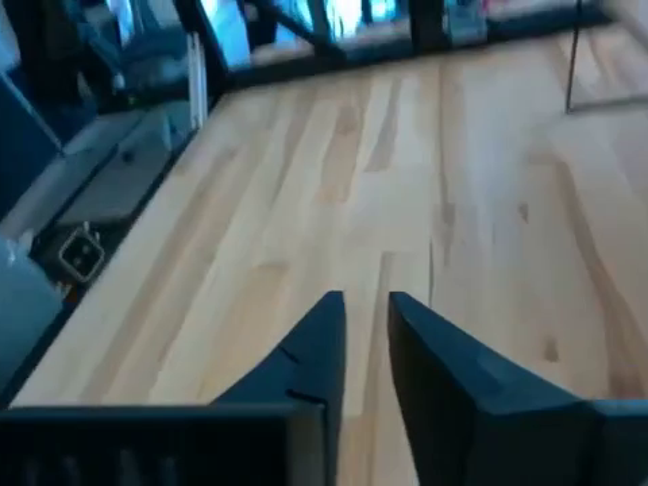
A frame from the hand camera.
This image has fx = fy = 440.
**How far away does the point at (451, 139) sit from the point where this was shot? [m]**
0.495 meters

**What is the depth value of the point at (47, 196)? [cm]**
271.8 centimeters

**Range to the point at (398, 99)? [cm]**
59.3 centimeters

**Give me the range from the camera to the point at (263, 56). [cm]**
77.4 centimeters

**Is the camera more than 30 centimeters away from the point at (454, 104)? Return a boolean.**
True

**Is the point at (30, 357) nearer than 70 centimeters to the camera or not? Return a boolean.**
True

